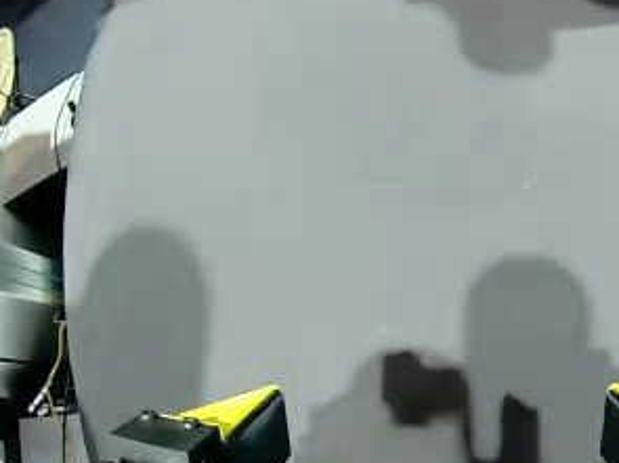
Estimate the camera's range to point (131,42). 39.8 cm.
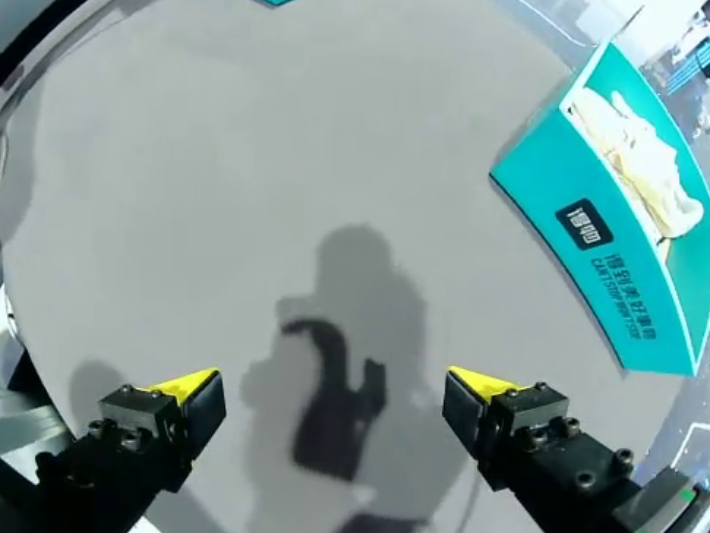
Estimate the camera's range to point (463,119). 33.7 cm.
